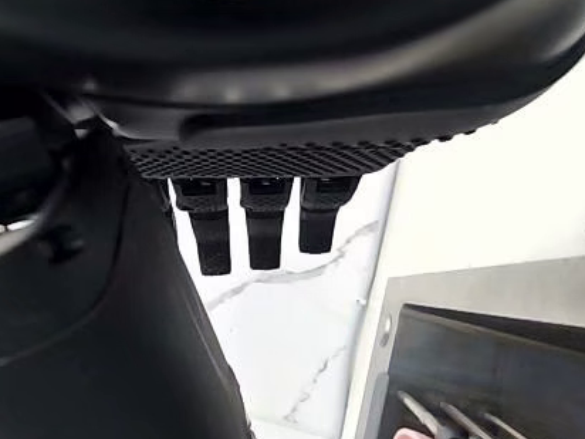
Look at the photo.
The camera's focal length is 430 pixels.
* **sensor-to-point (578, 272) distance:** 0.180 metres
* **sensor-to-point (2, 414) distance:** 0.057 metres
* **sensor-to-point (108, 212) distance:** 0.060 metres
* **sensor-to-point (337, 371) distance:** 0.549 metres
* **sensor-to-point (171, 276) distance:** 0.070 metres
